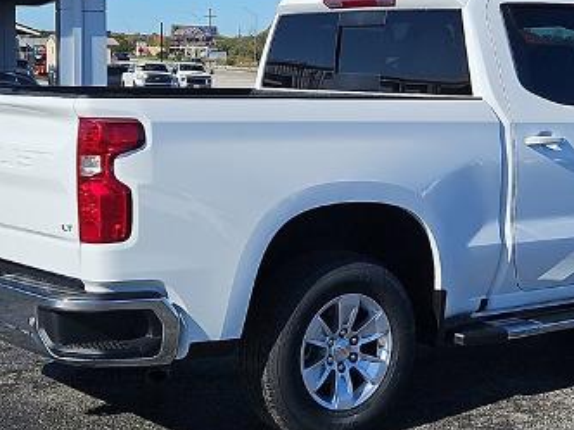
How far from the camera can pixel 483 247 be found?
543 cm

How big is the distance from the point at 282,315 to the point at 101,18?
24039mm

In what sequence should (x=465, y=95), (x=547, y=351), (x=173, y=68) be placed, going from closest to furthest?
1. (x=465, y=95)
2. (x=547, y=351)
3. (x=173, y=68)

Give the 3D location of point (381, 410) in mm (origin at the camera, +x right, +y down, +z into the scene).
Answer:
(414, 858, 5288)

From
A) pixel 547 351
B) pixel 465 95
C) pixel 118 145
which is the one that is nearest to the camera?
pixel 118 145

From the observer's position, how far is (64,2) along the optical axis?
27.3 metres

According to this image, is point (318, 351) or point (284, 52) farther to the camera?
point (284, 52)

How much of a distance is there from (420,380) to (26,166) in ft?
8.09

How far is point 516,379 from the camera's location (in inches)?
245

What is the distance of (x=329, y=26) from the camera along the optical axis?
21.9ft

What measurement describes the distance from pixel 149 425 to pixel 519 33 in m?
2.55

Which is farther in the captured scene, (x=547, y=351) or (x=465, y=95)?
(x=547, y=351)

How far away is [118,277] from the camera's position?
14.7 ft

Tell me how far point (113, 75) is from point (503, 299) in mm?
41966

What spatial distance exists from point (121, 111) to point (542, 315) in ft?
7.99

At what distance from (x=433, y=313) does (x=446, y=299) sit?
0.32 ft

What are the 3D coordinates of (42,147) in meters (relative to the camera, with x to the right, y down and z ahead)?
(-0.92, -0.26, 4.63)

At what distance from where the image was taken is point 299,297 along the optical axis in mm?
4964

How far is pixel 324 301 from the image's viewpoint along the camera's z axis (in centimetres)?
505

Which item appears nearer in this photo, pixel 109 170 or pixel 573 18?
pixel 109 170

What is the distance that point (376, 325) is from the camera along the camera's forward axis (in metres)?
5.27

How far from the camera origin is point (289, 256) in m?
5.11

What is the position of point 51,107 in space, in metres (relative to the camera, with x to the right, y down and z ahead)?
(-0.87, -0.40, 4.53)
